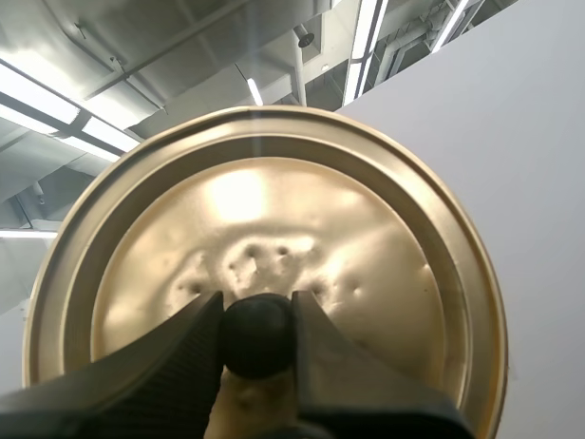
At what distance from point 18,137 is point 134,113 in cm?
65.1

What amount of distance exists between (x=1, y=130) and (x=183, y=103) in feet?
3.712

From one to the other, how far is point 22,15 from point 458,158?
192.2cm

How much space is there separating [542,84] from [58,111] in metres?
1.095

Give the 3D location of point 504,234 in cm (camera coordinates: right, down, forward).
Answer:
(25.8, 1.8, 44.2)

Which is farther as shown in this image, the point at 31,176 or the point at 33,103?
the point at 31,176

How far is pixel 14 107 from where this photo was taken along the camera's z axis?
899 millimetres

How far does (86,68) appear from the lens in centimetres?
192.9

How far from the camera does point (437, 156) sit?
50.3 centimetres

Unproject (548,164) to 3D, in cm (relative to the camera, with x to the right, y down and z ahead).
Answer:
(32.6, -7.0, 46.1)

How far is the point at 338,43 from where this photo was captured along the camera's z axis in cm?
305.1

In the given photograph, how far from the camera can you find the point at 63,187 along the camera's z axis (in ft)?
9.902

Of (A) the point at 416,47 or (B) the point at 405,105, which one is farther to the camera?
(A) the point at 416,47

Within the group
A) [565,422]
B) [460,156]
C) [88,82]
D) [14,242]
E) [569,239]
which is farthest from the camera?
[14,242]

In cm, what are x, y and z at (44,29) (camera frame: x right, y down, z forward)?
(-112.1, -85.7, 166.5)

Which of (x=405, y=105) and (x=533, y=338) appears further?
(x=405, y=105)

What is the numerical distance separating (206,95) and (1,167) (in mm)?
1386

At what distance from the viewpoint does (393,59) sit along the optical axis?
3.568m

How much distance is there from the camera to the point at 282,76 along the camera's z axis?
2.859 metres

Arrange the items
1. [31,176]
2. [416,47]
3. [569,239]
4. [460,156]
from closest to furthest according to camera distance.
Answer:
[569,239] → [460,156] → [31,176] → [416,47]

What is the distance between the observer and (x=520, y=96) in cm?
50.8

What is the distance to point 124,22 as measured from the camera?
5.811 ft

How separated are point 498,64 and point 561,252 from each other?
294 millimetres
